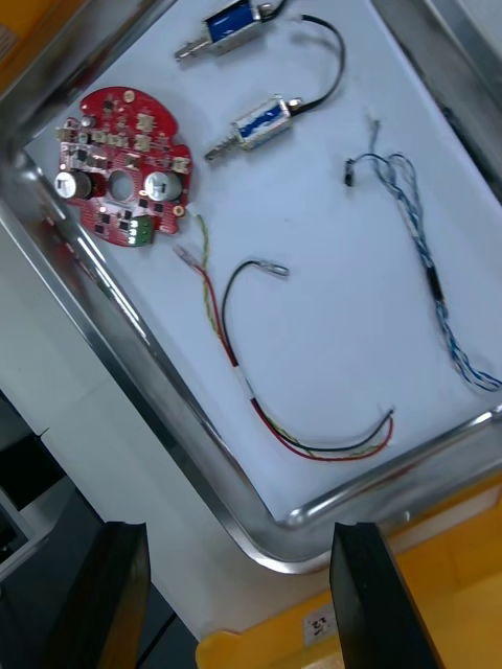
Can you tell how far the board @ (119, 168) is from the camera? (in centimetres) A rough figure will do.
about 25 cm
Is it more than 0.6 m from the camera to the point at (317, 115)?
no
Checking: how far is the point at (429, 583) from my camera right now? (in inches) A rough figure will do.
about 9 in
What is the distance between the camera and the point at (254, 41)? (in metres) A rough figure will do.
about 0.23 m
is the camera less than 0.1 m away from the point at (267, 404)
no
